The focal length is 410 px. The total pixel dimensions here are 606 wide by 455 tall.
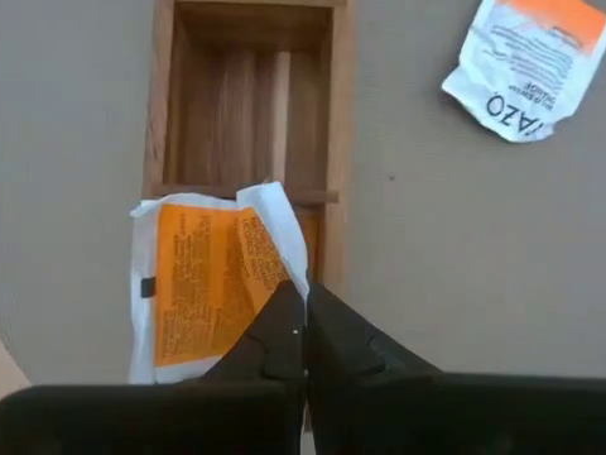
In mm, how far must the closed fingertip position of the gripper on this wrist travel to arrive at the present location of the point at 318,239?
54

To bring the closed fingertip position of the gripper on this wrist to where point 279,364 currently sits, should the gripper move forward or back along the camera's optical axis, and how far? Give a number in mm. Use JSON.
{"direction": "back", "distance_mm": 47}

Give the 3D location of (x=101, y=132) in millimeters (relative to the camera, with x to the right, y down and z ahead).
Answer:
(-101, -48, 196)

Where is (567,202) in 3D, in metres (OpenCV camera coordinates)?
(0.131, -0.012, 0.219)

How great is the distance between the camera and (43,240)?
19.1 centimetres

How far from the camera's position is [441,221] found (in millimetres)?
212

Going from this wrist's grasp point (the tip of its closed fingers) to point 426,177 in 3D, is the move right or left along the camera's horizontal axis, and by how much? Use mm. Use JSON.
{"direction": "right", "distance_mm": 62}

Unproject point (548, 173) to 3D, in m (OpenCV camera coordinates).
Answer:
(0.122, -0.027, 0.218)

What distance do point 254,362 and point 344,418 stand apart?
0.71 inches

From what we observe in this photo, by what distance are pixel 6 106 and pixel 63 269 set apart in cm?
8.8

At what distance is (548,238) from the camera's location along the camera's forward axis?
217 millimetres

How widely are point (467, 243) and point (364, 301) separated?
0.194 ft

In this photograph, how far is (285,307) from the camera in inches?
3.41

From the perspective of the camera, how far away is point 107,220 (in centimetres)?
19.5

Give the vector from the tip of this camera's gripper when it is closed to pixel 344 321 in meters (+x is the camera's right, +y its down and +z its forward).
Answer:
(0.009, -0.001, -0.028)

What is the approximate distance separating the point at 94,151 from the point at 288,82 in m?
0.103

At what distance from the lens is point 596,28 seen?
219 millimetres

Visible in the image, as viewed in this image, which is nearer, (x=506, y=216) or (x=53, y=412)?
(x=53, y=412)

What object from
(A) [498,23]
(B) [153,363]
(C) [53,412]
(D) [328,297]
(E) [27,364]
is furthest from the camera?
(A) [498,23]

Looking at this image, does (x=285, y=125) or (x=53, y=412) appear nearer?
(x=53, y=412)

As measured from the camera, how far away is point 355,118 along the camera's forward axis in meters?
0.210

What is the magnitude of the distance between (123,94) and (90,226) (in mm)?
69

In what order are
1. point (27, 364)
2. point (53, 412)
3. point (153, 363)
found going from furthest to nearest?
point (27, 364)
point (153, 363)
point (53, 412)

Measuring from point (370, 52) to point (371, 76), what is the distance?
0.012 meters

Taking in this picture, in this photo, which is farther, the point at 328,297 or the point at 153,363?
the point at 153,363

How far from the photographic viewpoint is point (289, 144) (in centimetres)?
19.8

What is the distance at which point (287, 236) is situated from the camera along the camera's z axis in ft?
0.349
